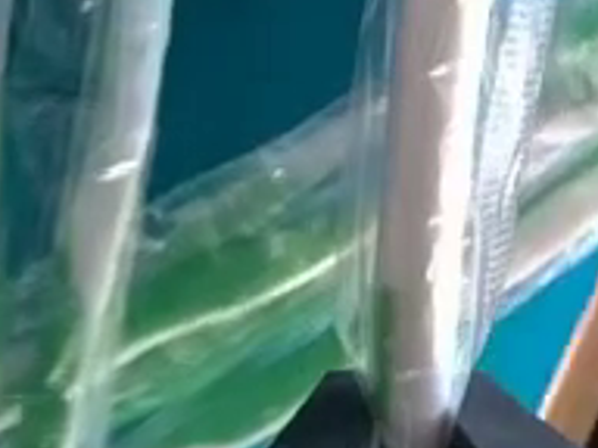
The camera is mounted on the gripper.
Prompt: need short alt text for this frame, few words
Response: Blurry close-up of clear plastic wrapping

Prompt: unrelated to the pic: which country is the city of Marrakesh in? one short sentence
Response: Marrakesh is in Morocco.

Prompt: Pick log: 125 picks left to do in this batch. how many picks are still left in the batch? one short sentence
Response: There are 125 picks left in the batch.

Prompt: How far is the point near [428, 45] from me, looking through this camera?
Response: Its depth is about 3.4 inches.

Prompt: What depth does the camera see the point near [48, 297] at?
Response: Estimated at 5.3 inches.

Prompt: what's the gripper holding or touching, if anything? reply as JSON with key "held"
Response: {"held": "pale stick-like item in clear plastic"}

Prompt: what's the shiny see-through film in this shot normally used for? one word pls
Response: Packaging

